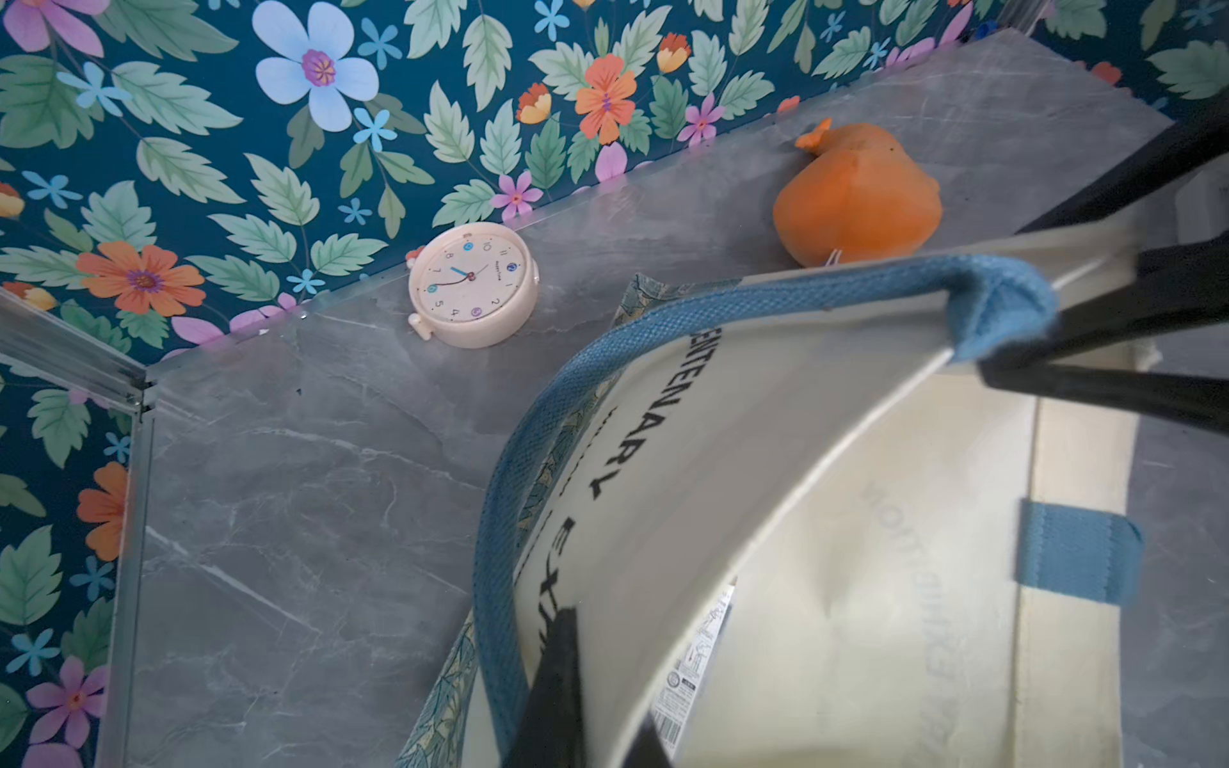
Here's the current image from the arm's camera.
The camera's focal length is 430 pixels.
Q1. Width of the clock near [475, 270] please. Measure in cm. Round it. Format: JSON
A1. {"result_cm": 13}

